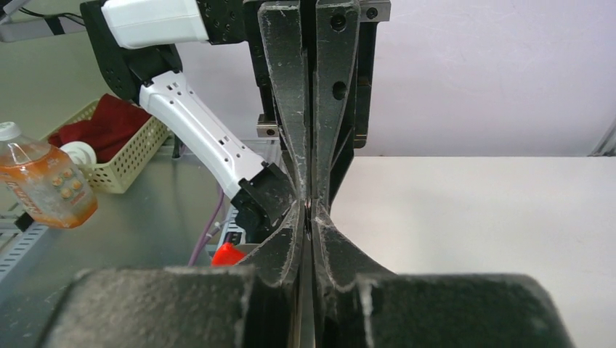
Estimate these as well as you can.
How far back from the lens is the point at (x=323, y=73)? 16.1 centimeters, roughly.
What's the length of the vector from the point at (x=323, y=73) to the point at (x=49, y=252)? roughly 62.1 centimeters
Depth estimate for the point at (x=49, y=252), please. Looks like 53.6 centimeters.
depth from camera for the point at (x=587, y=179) Around 63.8 centimeters.
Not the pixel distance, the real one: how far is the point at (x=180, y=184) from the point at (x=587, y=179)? Roughly 84.7 centimeters.
